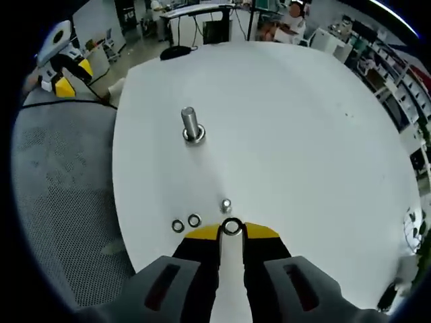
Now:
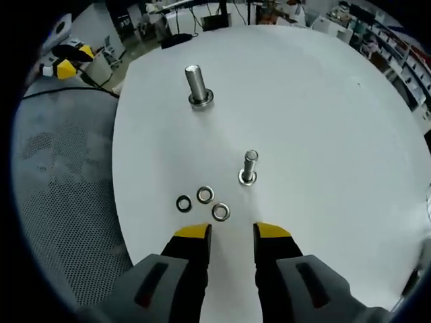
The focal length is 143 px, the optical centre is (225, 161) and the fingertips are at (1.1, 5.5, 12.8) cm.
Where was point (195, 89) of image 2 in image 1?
[189, 128]
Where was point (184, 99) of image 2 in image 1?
[178, 129]
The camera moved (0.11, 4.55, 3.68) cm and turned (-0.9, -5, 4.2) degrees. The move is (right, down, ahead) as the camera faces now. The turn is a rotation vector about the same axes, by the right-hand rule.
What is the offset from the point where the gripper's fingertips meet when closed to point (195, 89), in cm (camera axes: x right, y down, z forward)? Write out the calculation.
Match in image 1: (189, 128)
Lens distortion: too large to triangulate
Depth: about 16.5 cm
Right of the camera: about -3.9 cm
Down from the camera: about -9.3 cm
Offset = (right, down, depth) - fingertips = (-3.9, -9.3, 16.5) - (1.1, 5.5, 12.8) = (-5.0, -14.8, 3.7) cm
If I closed now, would that point be between the fingertips? no
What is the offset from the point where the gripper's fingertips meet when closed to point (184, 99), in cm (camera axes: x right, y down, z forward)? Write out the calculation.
Match in image 1: (178, 129)
Lens distortion: too large to triangulate
Depth: about 21.3 cm
Right of the camera: about -6.8 cm
Down from the camera: about -10.3 cm
Offset = (right, down, depth) - fingertips = (-6.8, -10.3, 21.3) - (1.1, 5.5, 12.8) = (-7.9, -15.8, 8.5) cm
If I closed now, would that point be between the fingertips? no
